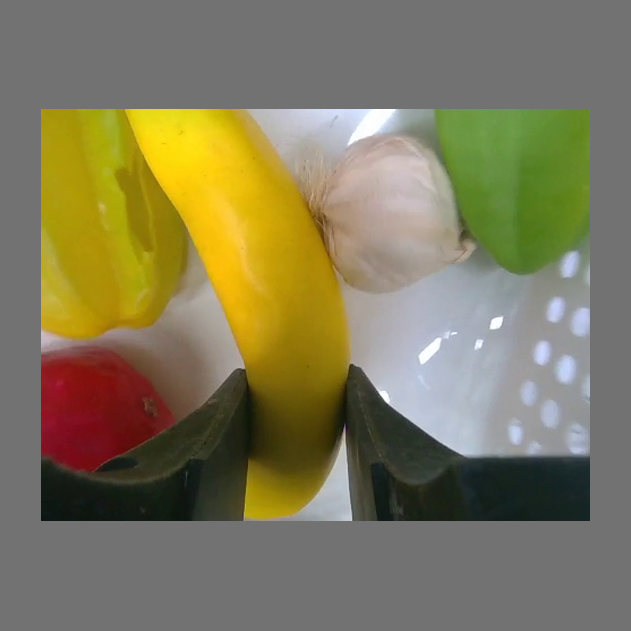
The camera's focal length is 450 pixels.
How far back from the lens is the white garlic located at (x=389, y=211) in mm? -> 117 millimeters
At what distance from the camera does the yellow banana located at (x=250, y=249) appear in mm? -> 108 millimeters
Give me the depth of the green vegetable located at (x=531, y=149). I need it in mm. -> 111 millimeters
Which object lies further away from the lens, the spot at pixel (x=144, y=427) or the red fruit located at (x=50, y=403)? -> The spot at pixel (x=144, y=427)
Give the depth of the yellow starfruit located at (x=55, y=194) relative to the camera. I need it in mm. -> 120 millimeters
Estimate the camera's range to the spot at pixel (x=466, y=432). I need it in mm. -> 177 millimeters
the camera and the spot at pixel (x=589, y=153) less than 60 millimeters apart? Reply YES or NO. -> NO
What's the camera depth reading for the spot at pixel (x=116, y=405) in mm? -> 133 millimeters
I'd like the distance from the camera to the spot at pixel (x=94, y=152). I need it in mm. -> 123 millimeters
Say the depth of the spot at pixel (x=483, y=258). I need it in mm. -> 160 millimeters
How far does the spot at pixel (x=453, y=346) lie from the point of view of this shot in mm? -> 169 millimeters
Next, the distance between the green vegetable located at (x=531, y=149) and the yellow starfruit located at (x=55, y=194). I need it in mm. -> 125 millimeters
